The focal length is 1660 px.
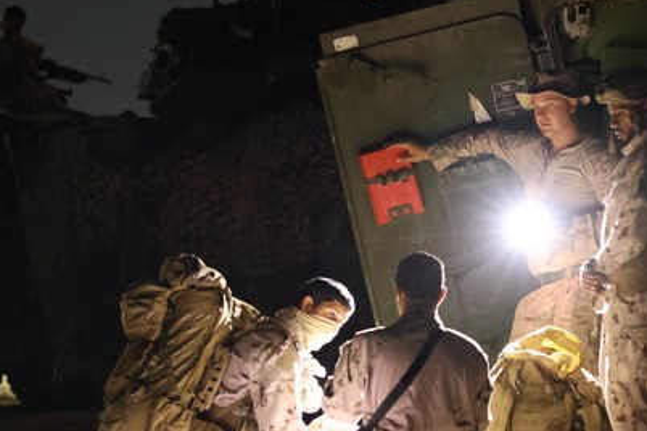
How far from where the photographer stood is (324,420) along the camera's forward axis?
22.6 ft

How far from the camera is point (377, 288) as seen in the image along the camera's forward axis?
982 centimetres

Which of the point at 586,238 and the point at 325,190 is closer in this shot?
the point at 586,238

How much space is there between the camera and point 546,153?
8010 millimetres

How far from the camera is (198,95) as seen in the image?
43.4 feet

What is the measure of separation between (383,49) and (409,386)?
3.53m

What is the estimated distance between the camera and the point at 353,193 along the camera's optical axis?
986cm

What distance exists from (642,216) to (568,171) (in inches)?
22.3

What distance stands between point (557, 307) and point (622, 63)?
4.94 feet

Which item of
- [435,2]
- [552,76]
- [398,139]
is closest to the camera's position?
[552,76]

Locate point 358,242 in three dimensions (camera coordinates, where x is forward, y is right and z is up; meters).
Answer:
(9.82, 0.20, -0.16)

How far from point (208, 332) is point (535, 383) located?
139 centimetres

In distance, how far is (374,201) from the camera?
9.75m

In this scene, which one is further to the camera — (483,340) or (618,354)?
(483,340)

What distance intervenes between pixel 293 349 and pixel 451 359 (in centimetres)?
87

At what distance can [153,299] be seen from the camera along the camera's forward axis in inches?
281

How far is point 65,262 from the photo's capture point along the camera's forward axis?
44.8 feet

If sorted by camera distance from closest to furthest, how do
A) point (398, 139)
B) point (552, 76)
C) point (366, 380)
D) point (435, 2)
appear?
point (366, 380), point (552, 76), point (398, 139), point (435, 2)

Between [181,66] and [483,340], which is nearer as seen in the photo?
[483,340]

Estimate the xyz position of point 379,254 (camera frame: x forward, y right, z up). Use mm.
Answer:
(9767, 323, -232)

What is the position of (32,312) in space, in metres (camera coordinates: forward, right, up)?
(15.16, -2.68, -0.90)

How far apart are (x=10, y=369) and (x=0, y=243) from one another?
1.33m

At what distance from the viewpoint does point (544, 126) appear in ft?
25.3
